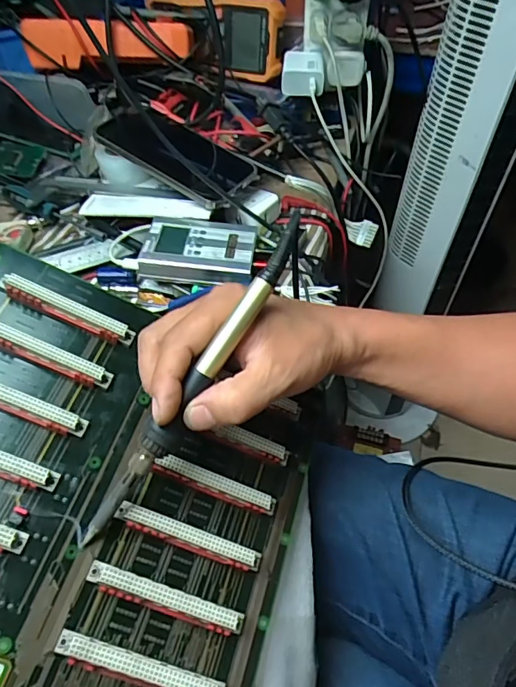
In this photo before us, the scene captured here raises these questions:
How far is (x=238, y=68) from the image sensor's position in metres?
0.58

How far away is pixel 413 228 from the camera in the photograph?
0.78 meters

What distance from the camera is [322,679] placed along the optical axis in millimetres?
399

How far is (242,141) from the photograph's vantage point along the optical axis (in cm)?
53.2

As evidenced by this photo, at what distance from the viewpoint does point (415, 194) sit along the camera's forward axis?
2.478ft

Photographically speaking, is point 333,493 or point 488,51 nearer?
point 333,493

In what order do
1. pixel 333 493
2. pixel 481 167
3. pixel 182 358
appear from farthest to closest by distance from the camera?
pixel 481 167 > pixel 333 493 > pixel 182 358

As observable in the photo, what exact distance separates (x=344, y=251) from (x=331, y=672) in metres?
0.44

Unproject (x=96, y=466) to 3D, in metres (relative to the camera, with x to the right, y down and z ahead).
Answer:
(-0.100, 0.076, 0.305)

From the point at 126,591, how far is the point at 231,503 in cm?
8.0

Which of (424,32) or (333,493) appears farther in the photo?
(424,32)

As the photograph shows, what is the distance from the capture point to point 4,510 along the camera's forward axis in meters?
0.28

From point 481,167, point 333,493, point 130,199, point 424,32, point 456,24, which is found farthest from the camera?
point 424,32

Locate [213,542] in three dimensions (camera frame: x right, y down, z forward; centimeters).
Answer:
(-2.7, 12.2, 30.1)

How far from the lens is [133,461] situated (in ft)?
0.92

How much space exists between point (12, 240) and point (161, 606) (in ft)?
1.22

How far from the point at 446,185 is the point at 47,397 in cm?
61.4

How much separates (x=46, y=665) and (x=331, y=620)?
23.4 centimetres

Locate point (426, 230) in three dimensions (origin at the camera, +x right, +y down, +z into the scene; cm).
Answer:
(26.0, -17.4, 76.1)

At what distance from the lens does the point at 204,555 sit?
301mm

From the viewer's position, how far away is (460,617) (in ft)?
1.21

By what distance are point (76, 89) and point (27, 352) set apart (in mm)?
326

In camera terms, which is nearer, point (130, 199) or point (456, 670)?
point (456, 670)
